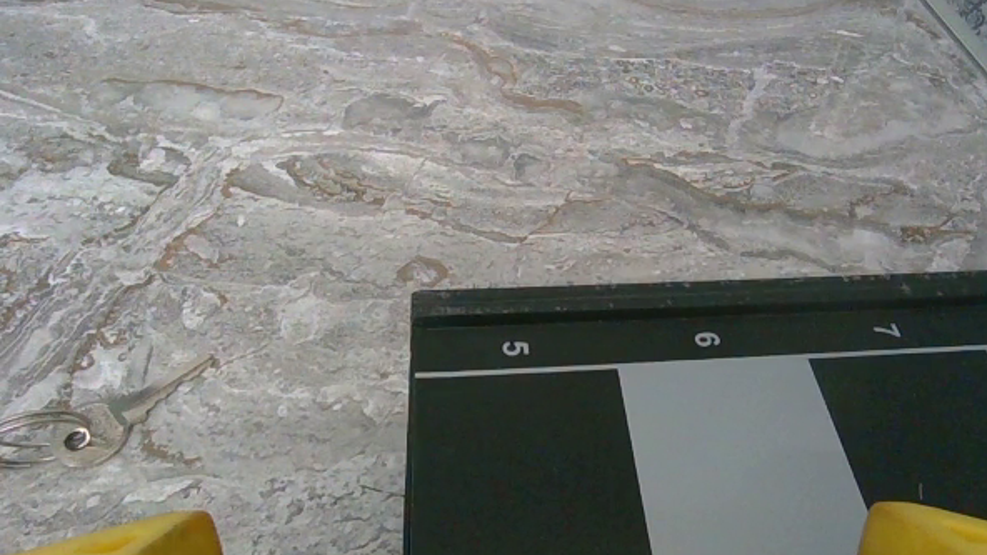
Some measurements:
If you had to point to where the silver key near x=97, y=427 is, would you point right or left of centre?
left

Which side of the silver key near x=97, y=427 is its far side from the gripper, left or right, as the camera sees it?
left

